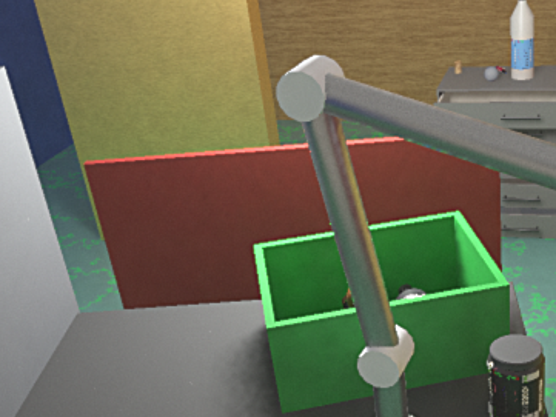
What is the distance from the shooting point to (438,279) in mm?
1645

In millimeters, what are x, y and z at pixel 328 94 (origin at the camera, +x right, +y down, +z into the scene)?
(63, -138, 1028)

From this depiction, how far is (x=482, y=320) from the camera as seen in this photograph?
1353 mm

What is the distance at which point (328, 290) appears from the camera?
1632mm

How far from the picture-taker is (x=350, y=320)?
132.9 centimetres

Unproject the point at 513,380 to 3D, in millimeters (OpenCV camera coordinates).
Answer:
(353, 259, 1212)

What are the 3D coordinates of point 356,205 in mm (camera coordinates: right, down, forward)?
(103, -4, 1102)

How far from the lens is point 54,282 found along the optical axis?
171.6 cm

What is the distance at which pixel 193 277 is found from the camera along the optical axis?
6.793 feet

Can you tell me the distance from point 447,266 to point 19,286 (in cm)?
79.6

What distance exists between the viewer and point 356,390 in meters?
1.385

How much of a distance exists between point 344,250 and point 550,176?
0.327 m

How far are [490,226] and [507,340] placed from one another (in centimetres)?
69.7

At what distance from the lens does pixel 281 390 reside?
1370mm

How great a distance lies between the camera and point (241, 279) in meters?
2.058
